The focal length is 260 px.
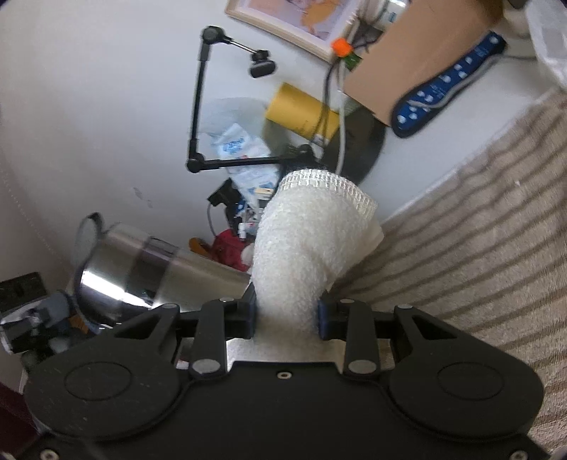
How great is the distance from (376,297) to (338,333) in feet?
0.527

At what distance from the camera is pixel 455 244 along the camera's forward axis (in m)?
0.176

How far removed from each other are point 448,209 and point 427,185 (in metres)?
0.047

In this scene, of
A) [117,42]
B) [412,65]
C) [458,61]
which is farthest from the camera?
[117,42]

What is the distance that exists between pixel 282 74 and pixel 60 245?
7.403 ft

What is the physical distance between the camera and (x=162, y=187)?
857mm

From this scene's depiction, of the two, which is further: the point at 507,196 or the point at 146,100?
the point at 146,100

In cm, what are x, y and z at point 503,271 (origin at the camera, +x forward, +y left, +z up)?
(12.7, -14.3, -2.7)

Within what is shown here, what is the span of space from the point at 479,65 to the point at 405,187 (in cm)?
17.2

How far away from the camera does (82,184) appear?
3.046ft

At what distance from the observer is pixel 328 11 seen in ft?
1.017

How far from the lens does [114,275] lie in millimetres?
138

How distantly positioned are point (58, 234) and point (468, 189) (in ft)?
7.451

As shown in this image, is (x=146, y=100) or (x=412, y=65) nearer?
(x=412, y=65)

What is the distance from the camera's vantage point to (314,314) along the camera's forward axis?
0.108m

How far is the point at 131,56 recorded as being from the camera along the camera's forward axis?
0.457 meters

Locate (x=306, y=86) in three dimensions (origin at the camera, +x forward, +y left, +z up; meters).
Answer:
(0.482, -0.044, 0.295)

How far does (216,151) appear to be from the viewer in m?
0.456

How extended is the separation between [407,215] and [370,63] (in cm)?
19.1

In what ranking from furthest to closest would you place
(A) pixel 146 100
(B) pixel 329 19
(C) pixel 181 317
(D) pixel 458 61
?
1. (A) pixel 146 100
2. (B) pixel 329 19
3. (D) pixel 458 61
4. (C) pixel 181 317

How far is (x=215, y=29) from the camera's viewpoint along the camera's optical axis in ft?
0.924

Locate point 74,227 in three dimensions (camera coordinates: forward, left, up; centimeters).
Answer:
(130.4, 135.8, 1.8)

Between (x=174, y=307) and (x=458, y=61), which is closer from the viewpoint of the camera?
(x=174, y=307)
